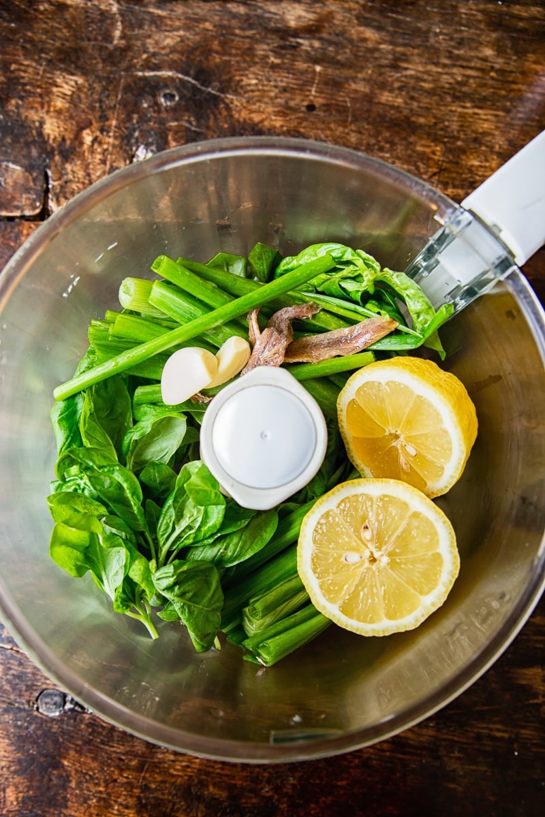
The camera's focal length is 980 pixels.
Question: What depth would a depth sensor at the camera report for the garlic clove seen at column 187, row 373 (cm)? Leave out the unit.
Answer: 37.4

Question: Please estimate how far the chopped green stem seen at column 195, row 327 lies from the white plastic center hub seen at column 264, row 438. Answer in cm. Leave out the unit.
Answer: 5.0

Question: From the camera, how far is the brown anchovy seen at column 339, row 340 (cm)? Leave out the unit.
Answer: 39.0

